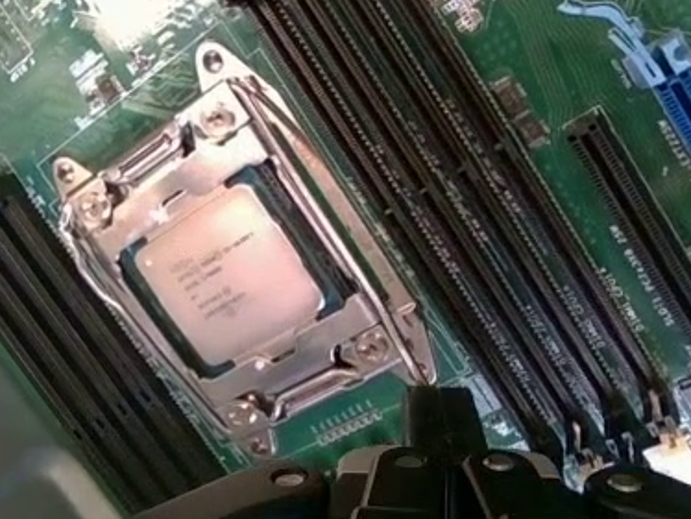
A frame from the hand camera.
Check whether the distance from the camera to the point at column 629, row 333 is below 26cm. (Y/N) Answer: Y.
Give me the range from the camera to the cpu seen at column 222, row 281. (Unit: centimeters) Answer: Roughly 19.2cm.
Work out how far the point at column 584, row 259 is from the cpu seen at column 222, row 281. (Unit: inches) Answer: Around 3.6in, point to point.
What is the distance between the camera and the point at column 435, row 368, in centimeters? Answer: Its depth is about 19.2cm.
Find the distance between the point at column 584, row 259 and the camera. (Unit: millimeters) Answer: It's roughly 168mm from the lens.
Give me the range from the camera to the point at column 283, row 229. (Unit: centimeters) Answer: Somewhere near 18.3cm.
